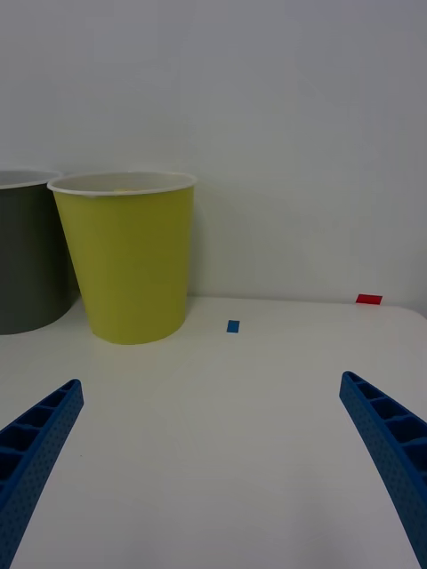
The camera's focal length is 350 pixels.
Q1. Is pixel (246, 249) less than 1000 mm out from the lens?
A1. yes

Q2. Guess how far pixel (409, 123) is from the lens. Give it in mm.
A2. about 527 mm

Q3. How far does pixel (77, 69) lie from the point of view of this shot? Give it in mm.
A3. about 537 mm

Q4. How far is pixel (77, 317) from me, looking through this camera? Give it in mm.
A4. about 597 mm

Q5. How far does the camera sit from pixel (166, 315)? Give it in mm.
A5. about 530 mm

